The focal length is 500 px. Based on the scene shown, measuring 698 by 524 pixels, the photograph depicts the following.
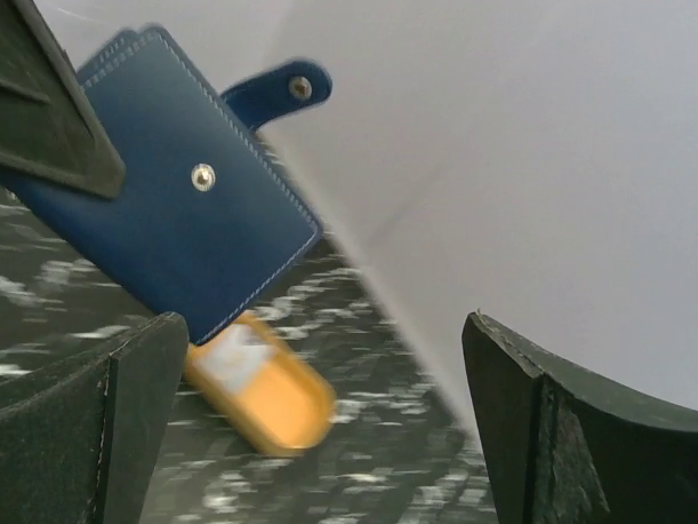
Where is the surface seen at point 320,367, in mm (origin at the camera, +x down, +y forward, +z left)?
(147, 688, 40)

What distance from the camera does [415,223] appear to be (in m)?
0.773

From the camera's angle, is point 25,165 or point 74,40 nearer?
point 25,165

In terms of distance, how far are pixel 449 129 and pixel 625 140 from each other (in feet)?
0.751

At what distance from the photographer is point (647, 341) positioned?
1.910 ft

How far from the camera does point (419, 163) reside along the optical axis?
74.7 cm

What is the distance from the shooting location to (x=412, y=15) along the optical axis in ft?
2.306

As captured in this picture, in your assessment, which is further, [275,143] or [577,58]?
[275,143]

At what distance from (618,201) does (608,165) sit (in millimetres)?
44

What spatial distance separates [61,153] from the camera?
166 mm

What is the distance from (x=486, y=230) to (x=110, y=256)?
58.3 cm

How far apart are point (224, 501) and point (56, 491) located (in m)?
0.495

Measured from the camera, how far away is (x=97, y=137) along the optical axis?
0.558ft

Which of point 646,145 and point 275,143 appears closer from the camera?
point 646,145

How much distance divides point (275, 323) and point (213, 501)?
248 mm

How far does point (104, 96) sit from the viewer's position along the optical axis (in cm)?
17.4

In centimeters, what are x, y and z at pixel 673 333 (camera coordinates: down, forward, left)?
(8.2, 56.3, -37.2)

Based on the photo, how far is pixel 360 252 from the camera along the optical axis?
2.829 feet

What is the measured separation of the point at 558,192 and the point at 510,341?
564mm

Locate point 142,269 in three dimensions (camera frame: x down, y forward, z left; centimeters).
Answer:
(0.3, 19.1, 8.0)

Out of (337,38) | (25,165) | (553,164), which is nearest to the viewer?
(25,165)

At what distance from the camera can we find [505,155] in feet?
2.149

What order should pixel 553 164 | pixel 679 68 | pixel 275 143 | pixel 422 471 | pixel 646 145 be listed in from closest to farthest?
pixel 679 68, pixel 646 145, pixel 553 164, pixel 422 471, pixel 275 143
